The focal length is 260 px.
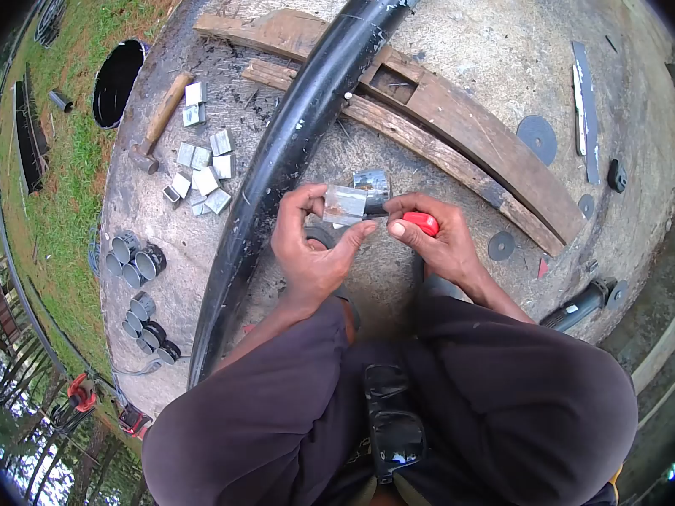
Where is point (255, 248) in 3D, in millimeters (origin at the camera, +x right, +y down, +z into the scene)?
(-113, -7, 345)

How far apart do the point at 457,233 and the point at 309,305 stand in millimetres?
179

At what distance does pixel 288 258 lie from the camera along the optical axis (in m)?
0.253

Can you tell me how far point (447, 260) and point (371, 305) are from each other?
27.4 cm

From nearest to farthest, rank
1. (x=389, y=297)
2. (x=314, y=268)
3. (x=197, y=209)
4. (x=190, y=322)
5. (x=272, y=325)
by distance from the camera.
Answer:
(x=314, y=268)
(x=272, y=325)
(x=197, y=209)
(x=389, y=297)
(x=190, y=322)

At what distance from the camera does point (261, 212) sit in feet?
1.034

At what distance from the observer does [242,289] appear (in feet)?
1.276

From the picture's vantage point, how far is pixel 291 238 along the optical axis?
0.798 feet

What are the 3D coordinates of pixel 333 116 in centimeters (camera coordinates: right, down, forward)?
(-0.5, -16.2, 27.6)

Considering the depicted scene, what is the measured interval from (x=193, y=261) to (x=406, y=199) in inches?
17.59

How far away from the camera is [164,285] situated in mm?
526

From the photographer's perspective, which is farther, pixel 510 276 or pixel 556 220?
pixel 510 276

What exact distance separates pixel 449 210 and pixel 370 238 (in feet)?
0.669

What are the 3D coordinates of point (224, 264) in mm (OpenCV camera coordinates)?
(-164, 16, 353)

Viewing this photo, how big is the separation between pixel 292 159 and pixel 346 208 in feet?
0.298

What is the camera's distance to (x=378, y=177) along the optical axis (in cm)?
34.8

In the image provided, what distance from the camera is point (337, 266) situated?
26.1cm

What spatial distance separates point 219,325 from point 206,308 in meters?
0.038

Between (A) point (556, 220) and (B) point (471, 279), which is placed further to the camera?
(A) point (556, 220)

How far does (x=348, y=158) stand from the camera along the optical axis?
0.394 meters

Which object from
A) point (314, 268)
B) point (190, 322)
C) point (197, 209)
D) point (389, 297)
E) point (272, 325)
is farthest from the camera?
point (190, 322)

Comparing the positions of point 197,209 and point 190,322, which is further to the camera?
point 190,322

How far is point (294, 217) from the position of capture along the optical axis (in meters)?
0.238
